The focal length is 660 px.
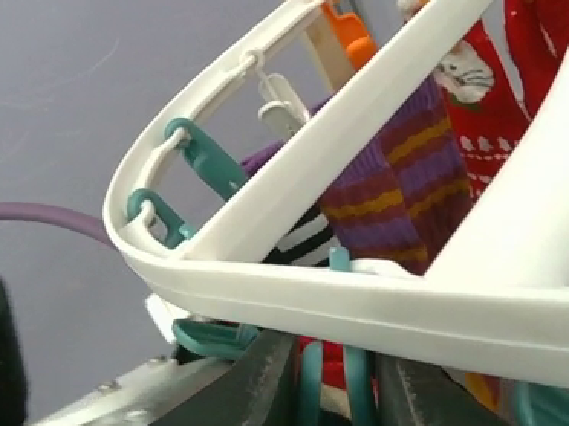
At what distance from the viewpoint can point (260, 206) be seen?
0.19 meters

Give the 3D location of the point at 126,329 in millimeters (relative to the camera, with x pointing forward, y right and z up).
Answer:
(765, -178, -133)

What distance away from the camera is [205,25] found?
29.65 inches

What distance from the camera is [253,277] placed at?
0.14m

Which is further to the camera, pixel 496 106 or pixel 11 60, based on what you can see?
pixel 11 60

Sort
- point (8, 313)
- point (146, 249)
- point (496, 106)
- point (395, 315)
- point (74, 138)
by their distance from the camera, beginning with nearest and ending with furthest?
point (395, 315) < point (146, 249) < point (8, 313) < point (496, 106) < point (74, 138)

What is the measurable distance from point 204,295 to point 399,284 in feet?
0.19

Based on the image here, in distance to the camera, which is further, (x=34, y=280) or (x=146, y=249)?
(x=34, y=280)

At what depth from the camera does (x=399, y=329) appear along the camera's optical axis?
116mm

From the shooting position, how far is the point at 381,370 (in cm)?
11.7

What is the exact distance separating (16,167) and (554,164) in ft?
1.96

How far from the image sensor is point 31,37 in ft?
2.08

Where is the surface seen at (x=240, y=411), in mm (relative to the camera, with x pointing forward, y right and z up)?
(93, -6, -28)

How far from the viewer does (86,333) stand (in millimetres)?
733

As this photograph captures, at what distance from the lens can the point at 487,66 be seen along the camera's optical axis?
35.6 centimetres

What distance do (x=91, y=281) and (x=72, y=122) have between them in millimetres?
169

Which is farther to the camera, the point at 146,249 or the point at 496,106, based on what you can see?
the point at 496,106

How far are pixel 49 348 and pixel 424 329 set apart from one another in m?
0.66

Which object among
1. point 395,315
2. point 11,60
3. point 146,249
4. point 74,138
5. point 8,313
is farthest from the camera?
point 74,138

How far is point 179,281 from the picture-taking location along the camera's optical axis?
0.534 feet

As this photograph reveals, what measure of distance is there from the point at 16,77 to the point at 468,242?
0.59 m

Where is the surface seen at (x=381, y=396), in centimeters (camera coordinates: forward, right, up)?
(11.6, 1.8, -3.3)

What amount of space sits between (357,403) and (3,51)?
0.59 meters
